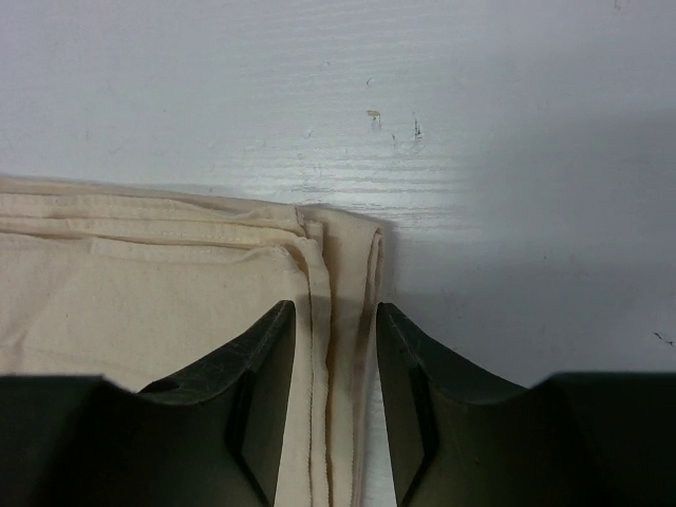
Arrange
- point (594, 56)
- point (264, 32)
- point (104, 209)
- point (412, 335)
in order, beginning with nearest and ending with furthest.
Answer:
point (412, 335)
point (594, 56)
point (264, 32)
point (104, 209)

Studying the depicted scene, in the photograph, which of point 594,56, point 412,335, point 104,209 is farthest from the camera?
point 104,209

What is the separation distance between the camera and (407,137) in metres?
0.146

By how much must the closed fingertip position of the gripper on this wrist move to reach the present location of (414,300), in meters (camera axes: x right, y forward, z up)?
(0.031, 0.002, 0.001)

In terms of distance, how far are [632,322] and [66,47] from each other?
0.832 ft

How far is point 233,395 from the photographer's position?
6.9 cm

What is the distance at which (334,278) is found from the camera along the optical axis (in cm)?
15.3

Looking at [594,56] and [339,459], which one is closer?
[594,56]

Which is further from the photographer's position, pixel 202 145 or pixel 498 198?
pixel 202 145

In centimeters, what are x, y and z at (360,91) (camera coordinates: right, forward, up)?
(0.9, 14.9, 5.8)

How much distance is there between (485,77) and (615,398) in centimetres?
12.8

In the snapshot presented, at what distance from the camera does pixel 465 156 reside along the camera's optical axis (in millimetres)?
141

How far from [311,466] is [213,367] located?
0.336 ft

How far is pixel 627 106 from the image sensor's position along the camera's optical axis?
0.125 metres

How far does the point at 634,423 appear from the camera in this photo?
0.031 meters

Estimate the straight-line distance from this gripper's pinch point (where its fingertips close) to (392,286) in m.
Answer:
0.025

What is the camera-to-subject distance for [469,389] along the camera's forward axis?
0.070 meters

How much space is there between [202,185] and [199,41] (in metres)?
0.058

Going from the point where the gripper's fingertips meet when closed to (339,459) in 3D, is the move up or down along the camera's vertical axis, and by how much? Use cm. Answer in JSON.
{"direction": "down", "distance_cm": 6.3}

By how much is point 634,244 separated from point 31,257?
9.79 inches

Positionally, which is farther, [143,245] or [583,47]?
[143,245]

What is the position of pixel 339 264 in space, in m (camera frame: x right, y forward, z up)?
(0.001, 0.153, -0.005)

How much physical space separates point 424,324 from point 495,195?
5.1 centimetres

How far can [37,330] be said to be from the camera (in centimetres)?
20.2

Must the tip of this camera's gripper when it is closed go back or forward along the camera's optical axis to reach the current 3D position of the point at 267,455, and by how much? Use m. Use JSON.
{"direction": "back", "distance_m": 0.051}

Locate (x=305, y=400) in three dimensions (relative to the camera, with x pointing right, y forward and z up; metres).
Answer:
(-0.012, 0.159, -0.057)

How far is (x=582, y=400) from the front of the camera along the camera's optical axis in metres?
0.032
